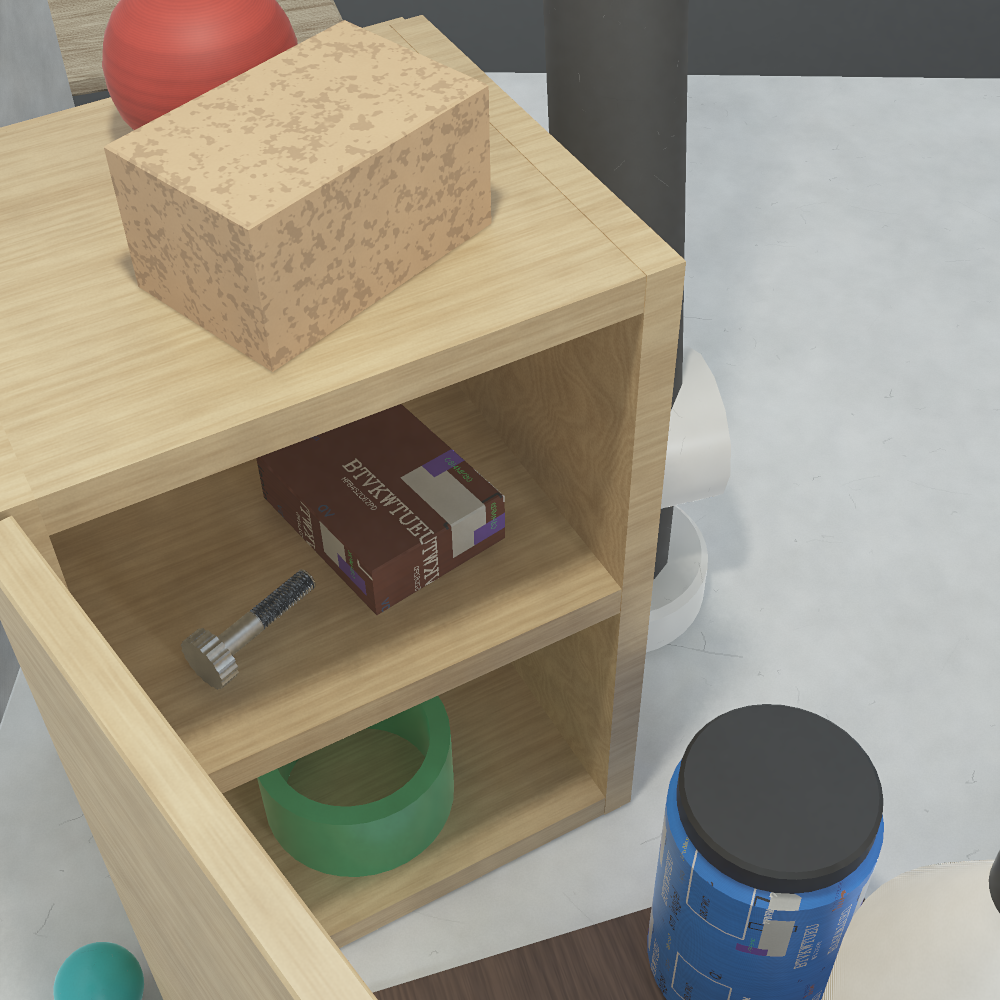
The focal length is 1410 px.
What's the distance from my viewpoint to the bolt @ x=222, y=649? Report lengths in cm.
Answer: 54.5
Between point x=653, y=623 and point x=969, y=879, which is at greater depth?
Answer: point x=653, y=623
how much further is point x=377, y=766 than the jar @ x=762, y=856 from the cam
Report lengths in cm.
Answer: 18.6
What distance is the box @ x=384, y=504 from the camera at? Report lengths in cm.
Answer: 58.8
